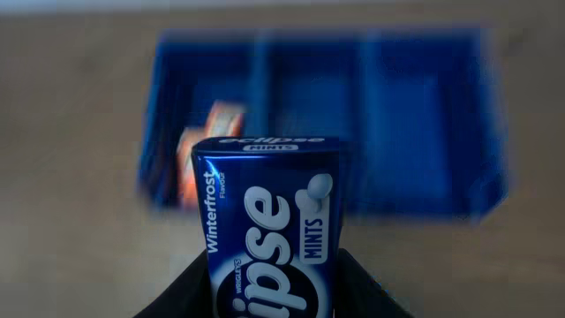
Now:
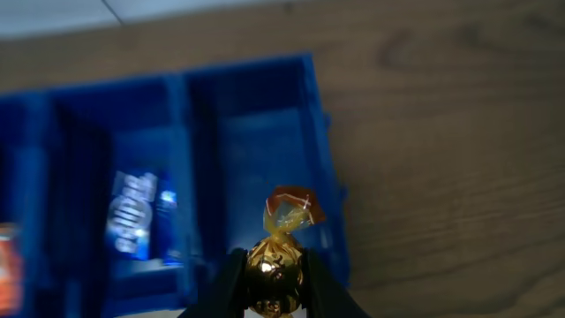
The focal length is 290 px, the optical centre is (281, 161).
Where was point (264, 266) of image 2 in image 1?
moved
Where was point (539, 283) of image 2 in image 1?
out of view
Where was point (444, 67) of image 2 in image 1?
out of view
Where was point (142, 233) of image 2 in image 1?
hidden
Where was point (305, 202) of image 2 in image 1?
moved
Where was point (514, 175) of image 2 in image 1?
out of view
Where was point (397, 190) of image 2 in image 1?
[520, 153]
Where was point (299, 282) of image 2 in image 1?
on the gripper
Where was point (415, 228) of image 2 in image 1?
[535, 186]
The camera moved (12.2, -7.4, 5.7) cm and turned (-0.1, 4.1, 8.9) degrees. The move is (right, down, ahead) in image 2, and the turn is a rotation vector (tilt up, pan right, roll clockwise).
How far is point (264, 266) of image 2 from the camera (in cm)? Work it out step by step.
Match in image 1: it moved, so can't triangulate
Depth ~ 8.1 cm
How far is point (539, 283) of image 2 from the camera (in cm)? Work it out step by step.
Match in image 1: out of view, so can't triangulate
Depth ~ 24.4 cm
